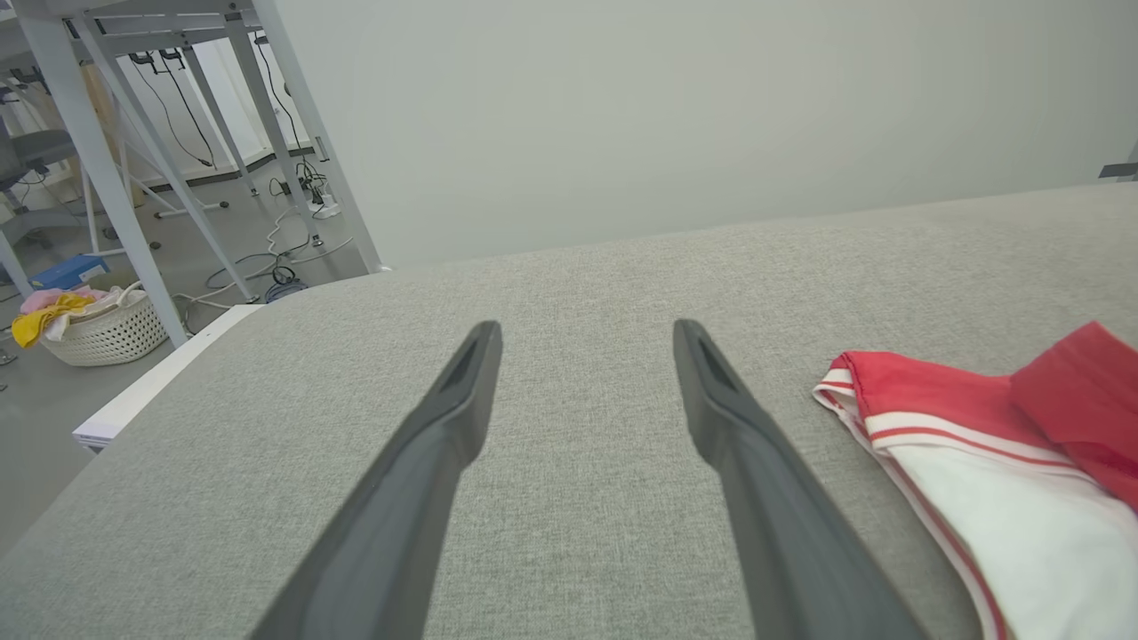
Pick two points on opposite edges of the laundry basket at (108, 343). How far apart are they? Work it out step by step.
Actual span ≈ 13.0 cm
Opposite edges: (93, 317), (120, 363)
Span in the image = √((120 − 93)² + (363 − 317)²) = 53 px
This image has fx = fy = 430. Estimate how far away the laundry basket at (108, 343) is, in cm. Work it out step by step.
Distance = focal length × actual span / span in the image = 430 × 13.0 / 53 = 105.5 cm
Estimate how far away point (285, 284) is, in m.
1.306
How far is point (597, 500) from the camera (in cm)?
19.9
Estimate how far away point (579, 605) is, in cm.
16.7
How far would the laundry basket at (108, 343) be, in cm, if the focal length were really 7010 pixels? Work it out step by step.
Distance = focal length × actual span / span in the image = 7010 × 13.0 / 53 = 1719.4 cm
